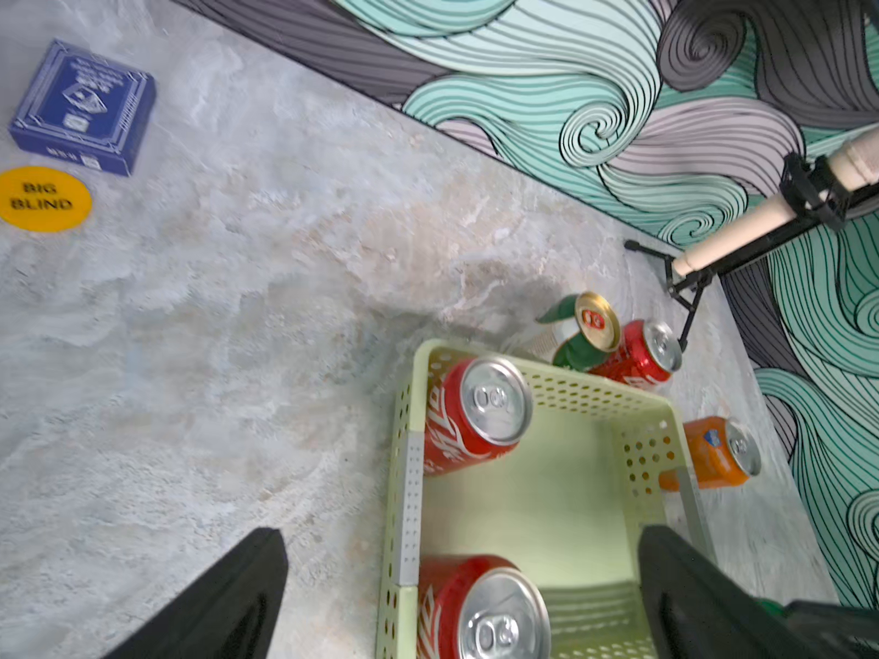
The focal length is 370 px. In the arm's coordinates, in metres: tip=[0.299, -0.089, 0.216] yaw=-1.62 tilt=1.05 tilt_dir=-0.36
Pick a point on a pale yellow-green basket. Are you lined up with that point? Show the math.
Pale yellow-green basket: pixel (412, 457)
Going straight down, the gripper lands at: (318, 551)
Offset right in the image ~ 0.033 m
Offset up in the image ~ 0.047 m
Image right, in the arm's axes = (cos(yaw), sin(yaw)) = (cos(-1.62), sin(-1.62)) = (-0.049, -0.999)
Image up, in the arm's axes = (-sin(yaw), cos(yaw)) = (0.999, -0.049)
Move = offset right * image right + offset up * image up = 0.033 * (-0.049, -0.999) + 0.047 * (0.999, -0.049) = (0.045, -0.035) m
Target = tip + move = (0.299, -0.089) + (0.045, -0.035) = (0.344, -0.124) m
Length of the move = sqrt(0.045**2 + (-0.035)**2) = 0.057 m
Lined up (within 0.02 m)? 0.057 >= 0.02, so no
